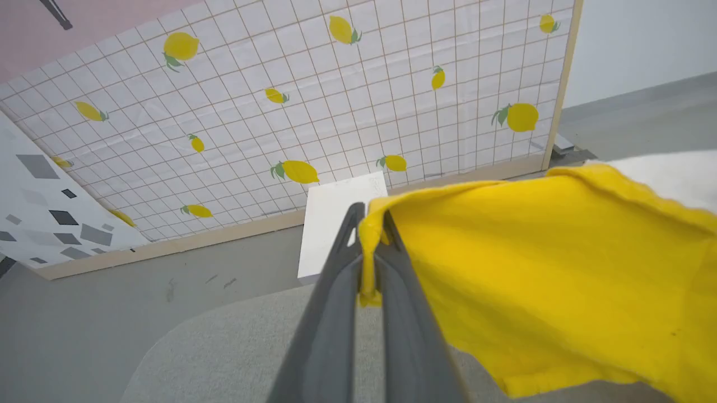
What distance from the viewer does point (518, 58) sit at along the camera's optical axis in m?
0.593

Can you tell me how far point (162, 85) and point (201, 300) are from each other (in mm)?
584

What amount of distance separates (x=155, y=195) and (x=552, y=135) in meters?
1.112

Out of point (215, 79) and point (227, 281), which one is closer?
point (215, 79)

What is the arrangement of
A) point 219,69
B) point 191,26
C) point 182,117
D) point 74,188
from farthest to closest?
point 74,188 → point 182,117 → point 219,69 → point 191,26

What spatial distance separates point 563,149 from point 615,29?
0.378 m

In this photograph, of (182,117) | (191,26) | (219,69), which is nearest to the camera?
(191,26)

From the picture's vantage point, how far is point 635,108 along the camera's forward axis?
0.909m

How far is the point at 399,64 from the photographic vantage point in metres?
0.583

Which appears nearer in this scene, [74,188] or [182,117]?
[182,117]

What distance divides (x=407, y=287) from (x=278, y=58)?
0.596 metres

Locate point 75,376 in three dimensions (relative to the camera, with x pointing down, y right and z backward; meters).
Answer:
(0.514, -0.785, -0.699)

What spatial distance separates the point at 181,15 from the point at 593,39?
103.9cm

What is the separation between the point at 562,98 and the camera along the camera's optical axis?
0.664 meters

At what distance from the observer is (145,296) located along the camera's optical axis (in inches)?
33.20

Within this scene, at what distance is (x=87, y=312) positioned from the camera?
0.853m

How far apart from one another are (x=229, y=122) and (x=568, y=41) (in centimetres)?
77.8

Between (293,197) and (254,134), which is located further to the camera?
(293,197)

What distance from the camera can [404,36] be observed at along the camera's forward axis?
54.7cm

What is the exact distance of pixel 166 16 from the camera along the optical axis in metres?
0.488

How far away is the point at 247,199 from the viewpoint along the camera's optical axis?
2.614 ft

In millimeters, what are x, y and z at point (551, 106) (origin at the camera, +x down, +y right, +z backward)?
(-215, 485, -674)

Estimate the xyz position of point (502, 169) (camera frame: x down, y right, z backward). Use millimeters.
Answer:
(-65, 421, -794)
